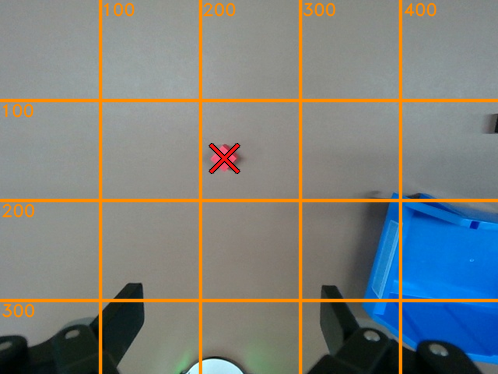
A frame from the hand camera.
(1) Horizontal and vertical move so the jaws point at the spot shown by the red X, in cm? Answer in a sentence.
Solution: The move is 4 centimetres to the left and 9 centimetres up.
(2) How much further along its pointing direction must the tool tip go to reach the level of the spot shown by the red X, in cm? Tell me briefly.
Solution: 40 centimetres ahead.
